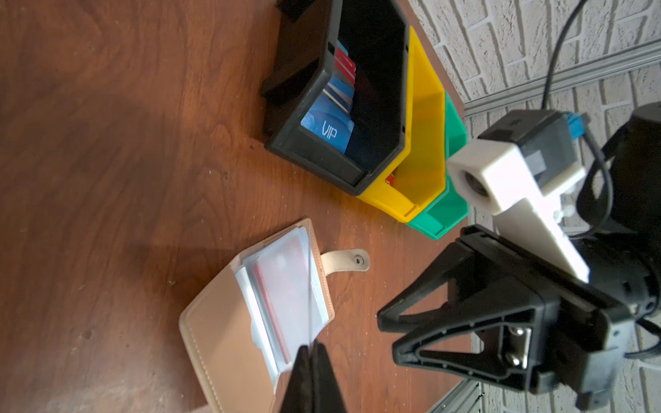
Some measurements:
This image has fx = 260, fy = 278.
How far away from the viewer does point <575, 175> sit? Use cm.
around 15 cm
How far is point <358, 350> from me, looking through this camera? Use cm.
around 31 cm
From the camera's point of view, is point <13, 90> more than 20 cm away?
no
